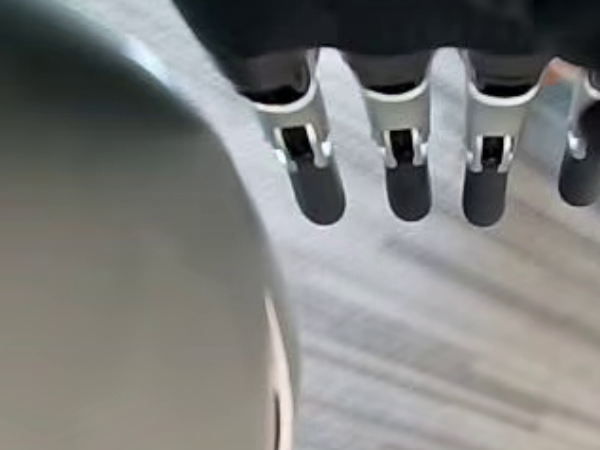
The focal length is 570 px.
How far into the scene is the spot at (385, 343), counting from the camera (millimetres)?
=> 764 mm
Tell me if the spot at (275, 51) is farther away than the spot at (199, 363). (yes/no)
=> no
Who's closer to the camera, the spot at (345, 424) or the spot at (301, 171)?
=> the spot at (301, 171)
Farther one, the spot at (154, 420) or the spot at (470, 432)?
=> the spot at (470, 432)
